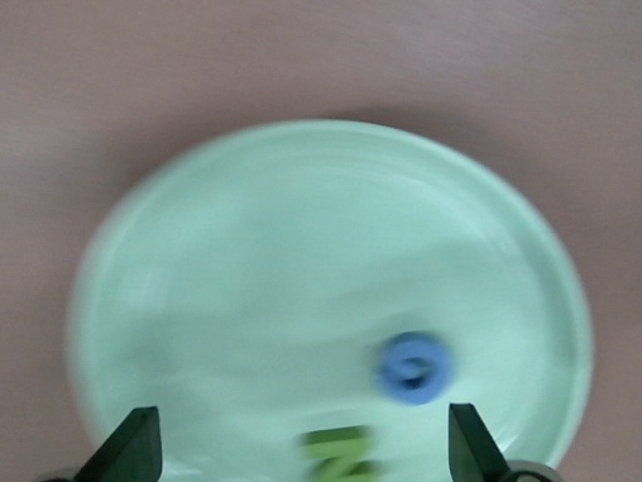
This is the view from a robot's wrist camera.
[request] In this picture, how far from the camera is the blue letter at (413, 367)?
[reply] 8.1 inches
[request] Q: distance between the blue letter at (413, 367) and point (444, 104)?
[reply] 4.2 inches
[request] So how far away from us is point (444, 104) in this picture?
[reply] 7.1 inches
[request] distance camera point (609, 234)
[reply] 7.5 inches
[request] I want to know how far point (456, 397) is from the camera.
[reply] 8.3 inches
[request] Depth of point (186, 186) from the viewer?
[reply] 7.2 inches
